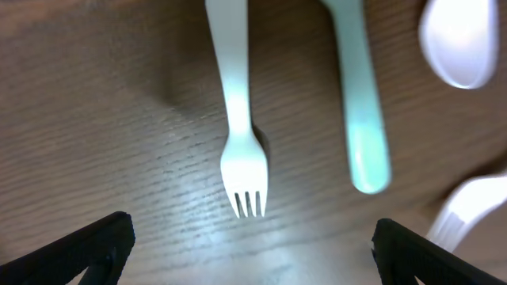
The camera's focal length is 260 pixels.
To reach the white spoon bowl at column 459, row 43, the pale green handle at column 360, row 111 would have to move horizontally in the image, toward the right.
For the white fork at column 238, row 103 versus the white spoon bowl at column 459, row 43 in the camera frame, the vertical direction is down.
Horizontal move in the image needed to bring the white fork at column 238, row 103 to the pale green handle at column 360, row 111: right.
